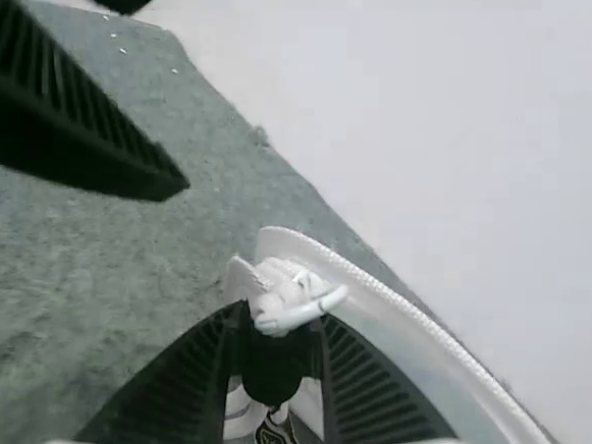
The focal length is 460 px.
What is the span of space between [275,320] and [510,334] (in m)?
0.395

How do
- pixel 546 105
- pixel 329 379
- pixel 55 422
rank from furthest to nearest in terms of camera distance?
pixel 546 105, pixel 55 422, pixel 329 379

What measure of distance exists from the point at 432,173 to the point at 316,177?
4.95 inches

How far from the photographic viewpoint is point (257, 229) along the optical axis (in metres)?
0.407

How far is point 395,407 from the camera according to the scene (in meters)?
0.088

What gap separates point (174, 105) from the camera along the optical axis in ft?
1.591

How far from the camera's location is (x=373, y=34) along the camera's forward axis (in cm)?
48.6

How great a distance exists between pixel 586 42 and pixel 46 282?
1.434 ft

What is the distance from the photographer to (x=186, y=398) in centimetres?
9.2

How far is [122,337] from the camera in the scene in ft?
0.911

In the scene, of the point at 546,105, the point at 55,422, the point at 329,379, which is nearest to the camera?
the point at 329,379

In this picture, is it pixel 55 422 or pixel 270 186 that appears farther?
pixel 270 186

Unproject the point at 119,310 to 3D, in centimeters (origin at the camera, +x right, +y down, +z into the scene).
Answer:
(-11.0, 5.5, 28.9)

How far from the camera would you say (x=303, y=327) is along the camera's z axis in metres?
0.124

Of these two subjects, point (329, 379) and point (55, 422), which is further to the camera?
point (55, 422)

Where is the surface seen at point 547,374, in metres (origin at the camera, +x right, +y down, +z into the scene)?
(0.239, 0.144, 0.432)

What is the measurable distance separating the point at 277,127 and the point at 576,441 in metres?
0.441

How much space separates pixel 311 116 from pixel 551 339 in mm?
337

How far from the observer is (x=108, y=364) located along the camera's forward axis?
0.864 ft

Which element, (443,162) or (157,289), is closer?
(157,289)

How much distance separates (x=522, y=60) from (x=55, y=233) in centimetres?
39.9

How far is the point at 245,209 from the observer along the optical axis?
419mm

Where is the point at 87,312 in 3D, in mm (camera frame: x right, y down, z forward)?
(-125, 54, 279)
